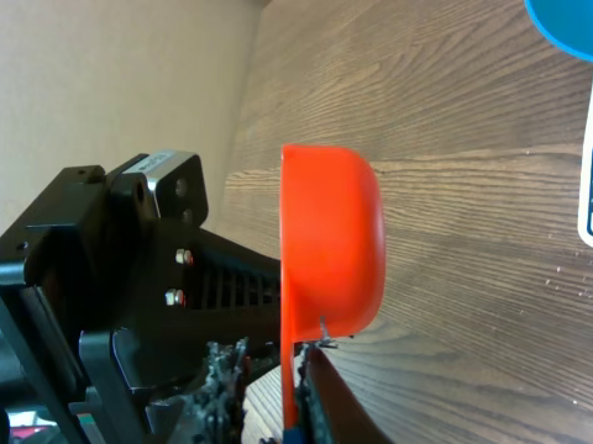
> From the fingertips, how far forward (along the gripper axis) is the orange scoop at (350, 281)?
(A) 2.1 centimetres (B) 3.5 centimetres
A
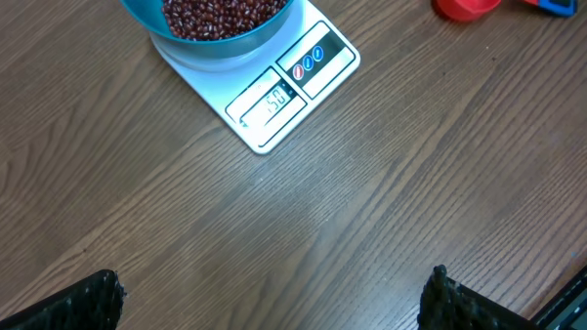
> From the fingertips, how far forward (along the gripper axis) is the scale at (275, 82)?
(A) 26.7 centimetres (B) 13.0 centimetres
A
